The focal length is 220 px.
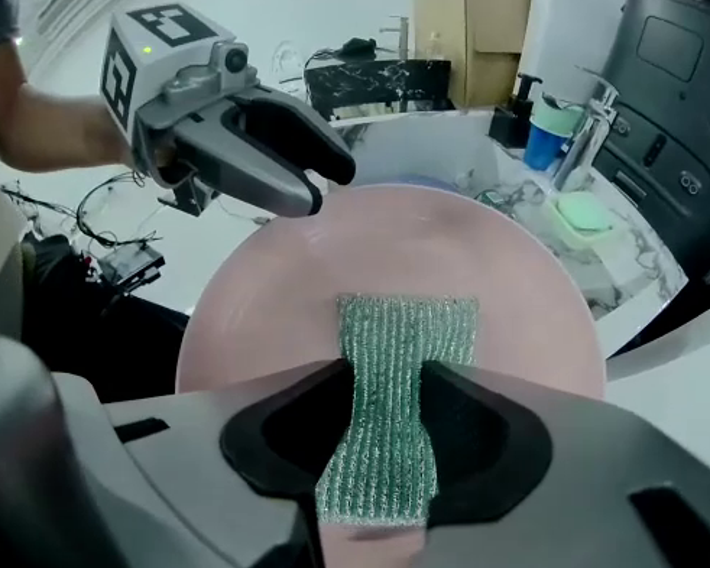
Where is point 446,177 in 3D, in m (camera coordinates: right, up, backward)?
(0.202, 0.239, -0.423)

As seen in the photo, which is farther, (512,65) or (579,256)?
(512,65)

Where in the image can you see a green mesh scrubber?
[408, 331]

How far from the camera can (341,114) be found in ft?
2.116

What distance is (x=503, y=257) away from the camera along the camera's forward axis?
132 millimetres

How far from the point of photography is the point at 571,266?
21.9 centimetres

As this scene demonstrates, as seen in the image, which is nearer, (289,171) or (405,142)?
(289,171)

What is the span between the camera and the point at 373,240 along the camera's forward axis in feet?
0.557

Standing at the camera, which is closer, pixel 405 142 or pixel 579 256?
pixel 579 256

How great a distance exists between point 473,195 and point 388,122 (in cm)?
25.8

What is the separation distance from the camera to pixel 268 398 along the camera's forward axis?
7.3 cm

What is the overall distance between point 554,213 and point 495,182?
0.188m

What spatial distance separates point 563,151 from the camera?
218 millimetres

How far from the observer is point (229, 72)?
101mm

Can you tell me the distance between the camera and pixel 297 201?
4.47 inches

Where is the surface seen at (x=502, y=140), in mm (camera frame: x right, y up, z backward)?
(274, 265, -298)

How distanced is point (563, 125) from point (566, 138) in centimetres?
2.2

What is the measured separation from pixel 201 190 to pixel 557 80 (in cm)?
97.9
